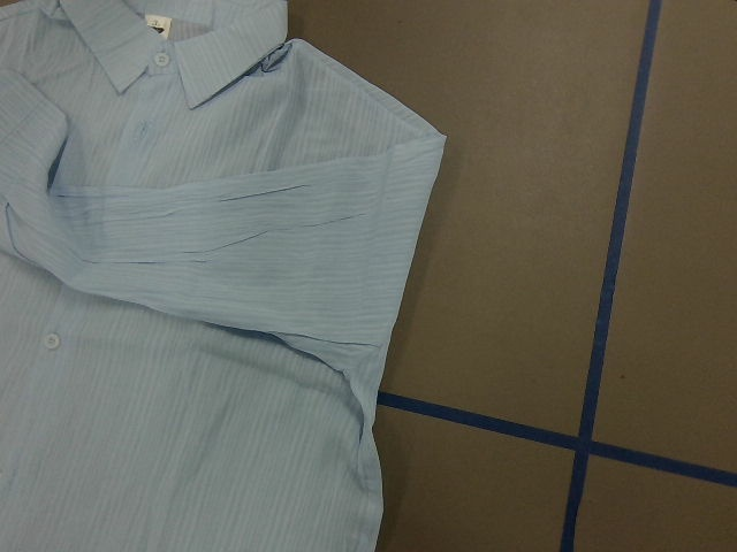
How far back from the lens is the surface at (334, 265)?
The z-distance from the camera to the surface at (334, 265) is 42.8 cm.
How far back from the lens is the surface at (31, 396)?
The z-distance from the camera to the surface at (31, 396) is 41.3 cm.
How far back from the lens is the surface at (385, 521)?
The z-distance from the camera to the surface at (385, 521) is 39.3 cm.
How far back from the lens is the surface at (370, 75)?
The z-distance from the camera to the surface at (370, 75) is 46.2 cm.
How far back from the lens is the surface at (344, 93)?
The z-distance from the camera to the surface at (344, 93) is 45.8 cm.
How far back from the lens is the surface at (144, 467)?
The z-distance from the camera to the surface at (144, 467) is 40.1 cm.
